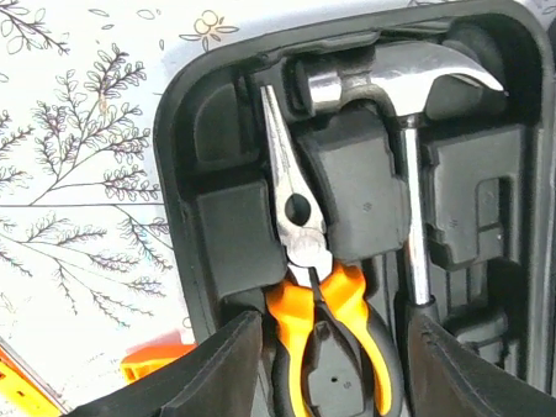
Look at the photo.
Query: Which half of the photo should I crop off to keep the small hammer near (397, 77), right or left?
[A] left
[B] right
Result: [A] left
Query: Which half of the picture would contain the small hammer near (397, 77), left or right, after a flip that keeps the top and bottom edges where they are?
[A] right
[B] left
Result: [B] left
